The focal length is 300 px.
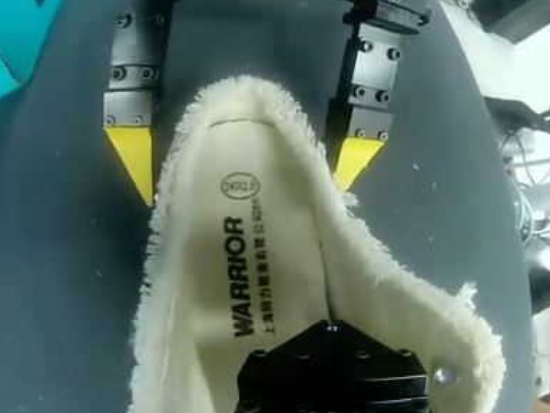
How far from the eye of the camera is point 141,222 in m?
0.144

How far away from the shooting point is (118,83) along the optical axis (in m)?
0.094

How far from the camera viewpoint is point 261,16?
18.0cm

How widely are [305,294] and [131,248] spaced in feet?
0.294

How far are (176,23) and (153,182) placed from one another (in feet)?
0.403

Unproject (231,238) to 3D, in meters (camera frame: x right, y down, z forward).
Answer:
(-0.019, 0.014, 0.128)

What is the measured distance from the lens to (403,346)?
3.47 inches

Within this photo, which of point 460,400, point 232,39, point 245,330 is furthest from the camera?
point 232,39

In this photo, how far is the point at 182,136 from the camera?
110mm

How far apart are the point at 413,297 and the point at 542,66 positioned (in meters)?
2.812

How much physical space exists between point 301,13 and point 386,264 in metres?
0.186

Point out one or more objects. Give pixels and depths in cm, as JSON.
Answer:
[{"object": "cream printed insole", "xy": [241, 277], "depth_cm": 12.6}]

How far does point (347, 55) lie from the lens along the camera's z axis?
11.6 centimetres

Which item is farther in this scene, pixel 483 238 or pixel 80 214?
pixel 483 238

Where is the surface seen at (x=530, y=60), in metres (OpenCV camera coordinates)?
(1.884, -1.188, 1.505)

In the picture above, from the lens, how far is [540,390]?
103.2 centimetres

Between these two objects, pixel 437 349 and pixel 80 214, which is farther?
pixel 80 214

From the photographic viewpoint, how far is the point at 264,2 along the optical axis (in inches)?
7.20
